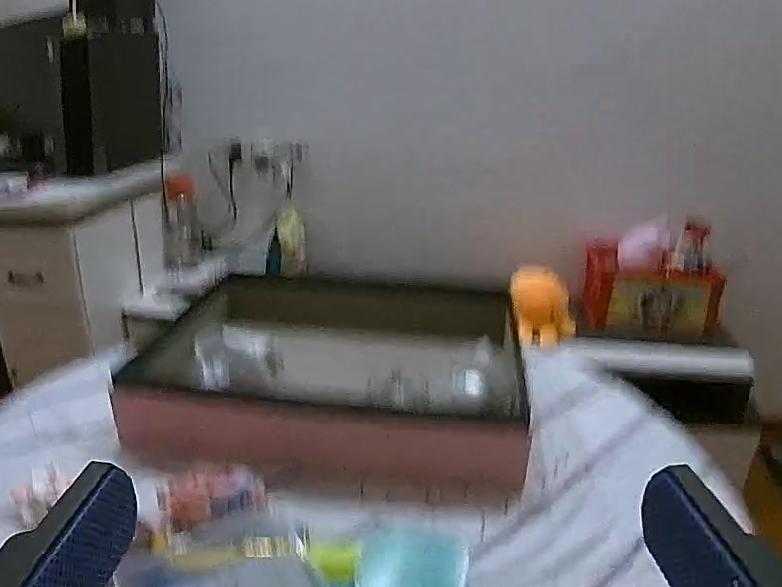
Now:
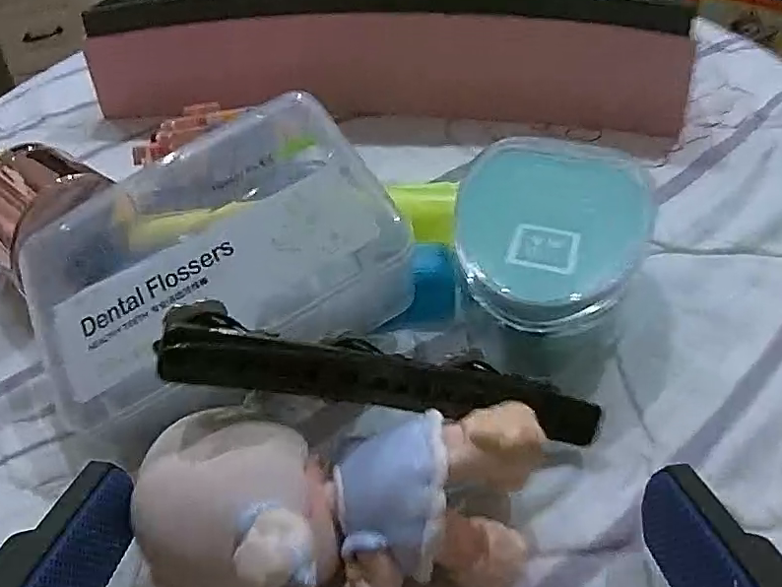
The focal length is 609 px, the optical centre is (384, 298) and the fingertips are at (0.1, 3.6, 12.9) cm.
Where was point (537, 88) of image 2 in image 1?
[422, 466]
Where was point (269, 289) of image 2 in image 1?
out of view
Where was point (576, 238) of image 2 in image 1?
out of view
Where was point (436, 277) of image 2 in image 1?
out of view
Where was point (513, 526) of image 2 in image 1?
out of view
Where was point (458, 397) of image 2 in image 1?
out of view
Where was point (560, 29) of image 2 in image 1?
[438, 435]
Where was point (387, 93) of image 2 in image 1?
[322, 461]
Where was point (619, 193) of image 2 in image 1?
[448, 564]
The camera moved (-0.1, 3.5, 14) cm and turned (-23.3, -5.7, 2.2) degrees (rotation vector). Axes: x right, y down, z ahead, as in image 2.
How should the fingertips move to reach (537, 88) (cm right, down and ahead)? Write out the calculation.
In image 1: (422, 466)
Lens distortion: too large to triangulate
Estimated depth ≈ 22.9 cm
Right of the camera ≈ 6.2 cm
Down from the camera ≈ -8.5 cm
Offset = (right, down, depth) - fingertips = (6.2, -8.5, 22.9) - (0.1, 3.6, 12.9) = (6.1, -12.1, 10.0) cm
Would closing now pinch that exact spot? no
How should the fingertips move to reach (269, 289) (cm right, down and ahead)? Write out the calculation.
In image 1: out of view, so can't triangulate
Estimated depth ≈ 12.1 cm
Right of the camera = (x - centre x) · depth / focal length = (269 - 384) · 12.1 / 609 = -2.3 cm
Down from the camera = (y - centre y) · depth / focal length = (289 - 298) · 12.1 / 609 = -0.2 cm
Offset = (right, down, depth) - fingertips = (-2.3, -0.2, 12.1) - (0.1, 3.6, 12.9) = (-2.4, -3.8, -0.8) cm
Would closing now pinch that exact spot? no
